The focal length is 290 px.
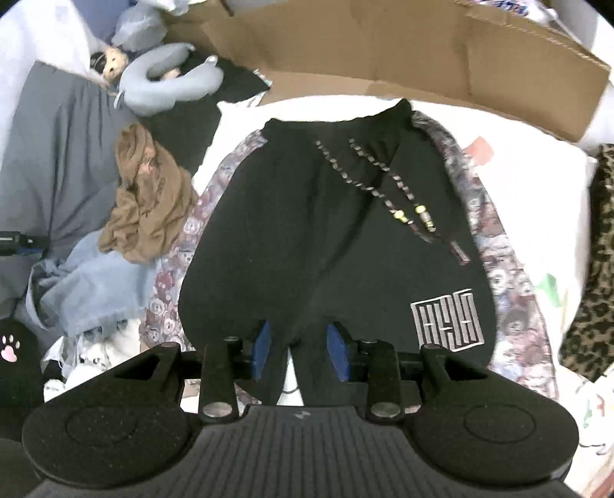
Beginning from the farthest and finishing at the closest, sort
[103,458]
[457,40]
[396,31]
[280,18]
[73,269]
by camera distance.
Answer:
[73,269], [280,18], [396,31], [457,40], [103,458]

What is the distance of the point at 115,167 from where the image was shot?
58.6 centimetres

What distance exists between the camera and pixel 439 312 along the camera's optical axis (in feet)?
1.10

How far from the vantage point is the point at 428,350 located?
0.279ft

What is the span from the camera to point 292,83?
23.48 inches

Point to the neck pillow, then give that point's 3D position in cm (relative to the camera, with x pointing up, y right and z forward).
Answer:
(169, 84), at (40.6, -31.0, 50.7)

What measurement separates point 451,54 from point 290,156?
338 mm

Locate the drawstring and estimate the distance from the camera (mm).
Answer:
(399, 215), 384 mm

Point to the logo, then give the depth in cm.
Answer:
[446,319], 32.9 cm

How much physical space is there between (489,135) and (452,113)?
0.260 feet

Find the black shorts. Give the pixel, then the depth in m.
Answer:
[307, 230], 0.425 m

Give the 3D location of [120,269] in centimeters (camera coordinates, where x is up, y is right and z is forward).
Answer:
(-1.8, -38.4, 50.8)

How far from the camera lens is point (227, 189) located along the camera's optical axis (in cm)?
50.9

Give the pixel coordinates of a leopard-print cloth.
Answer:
(598, 268)

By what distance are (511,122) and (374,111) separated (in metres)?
0.26

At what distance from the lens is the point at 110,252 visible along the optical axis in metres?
0.53

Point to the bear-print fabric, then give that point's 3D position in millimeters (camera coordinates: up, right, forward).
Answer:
(509,299), at (-51, 271, 304)

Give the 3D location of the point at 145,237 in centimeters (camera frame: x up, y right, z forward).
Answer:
(4.8, -32.0, 51.1)

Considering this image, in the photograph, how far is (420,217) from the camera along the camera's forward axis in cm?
37.8

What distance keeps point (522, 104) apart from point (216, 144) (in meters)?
0.61

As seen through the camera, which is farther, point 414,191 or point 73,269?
point 73,269

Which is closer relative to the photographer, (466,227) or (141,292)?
(466,227)

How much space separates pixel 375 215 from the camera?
0.39m
